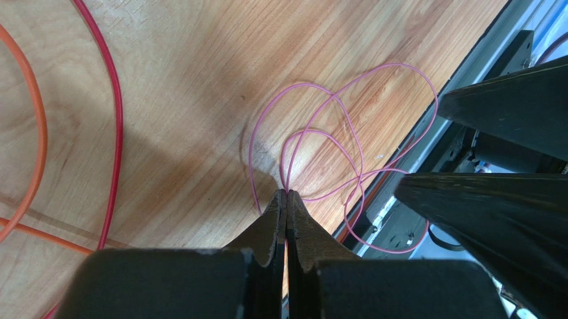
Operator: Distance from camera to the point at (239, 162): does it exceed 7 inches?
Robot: No.
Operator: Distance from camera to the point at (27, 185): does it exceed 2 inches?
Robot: Yes.
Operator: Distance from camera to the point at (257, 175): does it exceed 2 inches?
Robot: Yes.
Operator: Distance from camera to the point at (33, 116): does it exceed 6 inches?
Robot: No.
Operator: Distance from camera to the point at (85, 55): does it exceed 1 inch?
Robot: Yes.
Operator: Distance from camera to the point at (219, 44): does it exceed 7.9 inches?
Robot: No.
